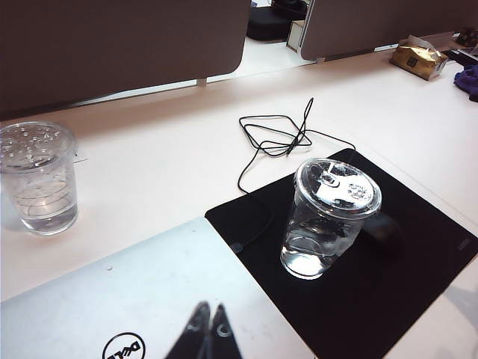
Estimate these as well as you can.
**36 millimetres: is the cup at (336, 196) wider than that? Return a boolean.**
true

